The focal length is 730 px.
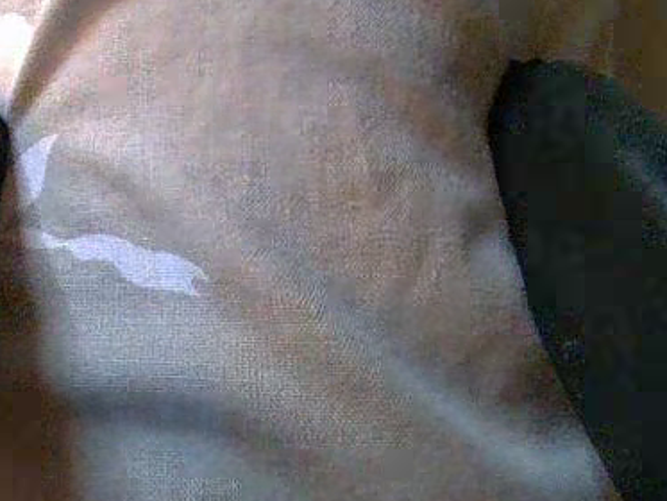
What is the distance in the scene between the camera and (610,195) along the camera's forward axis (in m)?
0.076

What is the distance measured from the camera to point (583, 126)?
81 millimetres

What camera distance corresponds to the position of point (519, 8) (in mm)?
97

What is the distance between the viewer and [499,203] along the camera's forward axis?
0.306 feet

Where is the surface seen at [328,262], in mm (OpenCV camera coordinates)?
(-1, 1, 79)

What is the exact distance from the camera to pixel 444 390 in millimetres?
82

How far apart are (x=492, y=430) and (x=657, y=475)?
1.6 centimetres

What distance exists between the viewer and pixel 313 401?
7.8 centimetres

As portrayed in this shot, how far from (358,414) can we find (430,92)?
0.122 ft

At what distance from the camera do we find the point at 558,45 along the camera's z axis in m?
0.108

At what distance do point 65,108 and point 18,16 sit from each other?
0.019m

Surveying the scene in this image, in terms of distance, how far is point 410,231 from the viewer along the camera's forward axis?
0.082 metres

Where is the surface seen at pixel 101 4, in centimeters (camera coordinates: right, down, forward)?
(-2.7, -2.9, 7.9)

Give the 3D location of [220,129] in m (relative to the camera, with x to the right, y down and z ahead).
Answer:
(-0.013, -0.014, 0.079)

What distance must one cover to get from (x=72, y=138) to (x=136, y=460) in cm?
3.8

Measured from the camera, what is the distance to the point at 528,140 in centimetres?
8.8

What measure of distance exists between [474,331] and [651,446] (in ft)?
0.066

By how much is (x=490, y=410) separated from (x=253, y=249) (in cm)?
3.2
